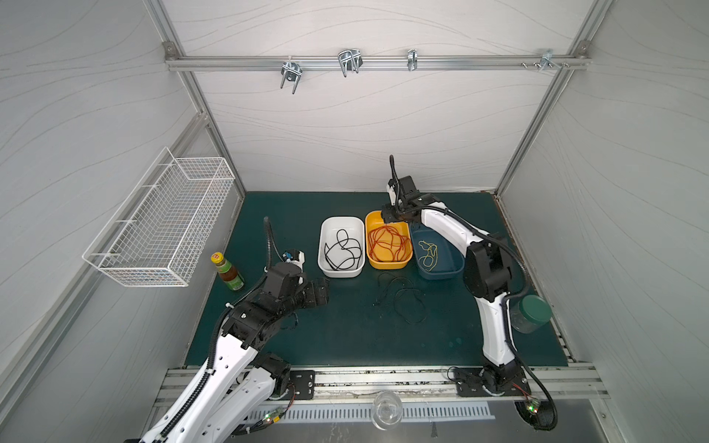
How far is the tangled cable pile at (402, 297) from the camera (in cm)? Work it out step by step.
Edges: (378, 285), (425, 309)
True size: about 17.2 cm
Apparent size = sqrt((425 - 378)^2 + (309 - 285)^2) = 53 px
Focal length: about 270 px
Distance = focal length * true size / apparent size = 270 * 17.2 / 53 = 87.6 cm
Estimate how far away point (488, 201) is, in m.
1.232
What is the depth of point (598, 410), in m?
0.720
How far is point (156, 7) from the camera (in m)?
0.713
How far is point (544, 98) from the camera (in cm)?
93.2
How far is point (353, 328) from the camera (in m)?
0.849
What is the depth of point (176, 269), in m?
0.566
